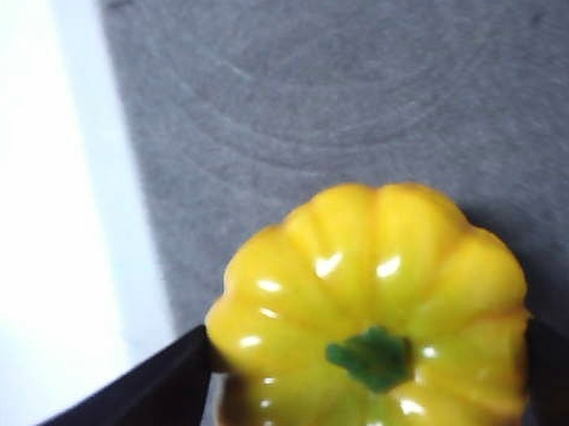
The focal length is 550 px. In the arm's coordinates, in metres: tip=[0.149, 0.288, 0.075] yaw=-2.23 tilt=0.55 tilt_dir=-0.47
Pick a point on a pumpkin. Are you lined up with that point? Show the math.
Pumpkin: at (370, 273)
Spot straight below the gripper: (370, 342)
Offset right in the picture ≈ 0.002 m
Offset up in the picture ≈ 0.014 m
Picture right, in the arm's axes = (cos(yaw), sin(yaw)) = (cos(-2.23), sin(-2.23)) = (-0.612, -0.790)
Picture up, in the arm's axes = (-sin(yaw), cos(yaw)) = (0.790, -0.612)
Move = offset right · picture right + offset up · picture up = 0.002 · (-0.612, -0.790) + 0.014 · (0.790, -0.612) = (0.010, -0.010) m
Goal = tip + move = (0.149, 0.288) + (0.010, -0.010) = (0.159, 0.278) m
Length of the move = √(0.010² + (-0.010)²) = 0.014 m
Lined up (within 0.02 m)? 0.014 < 0.02, so yes
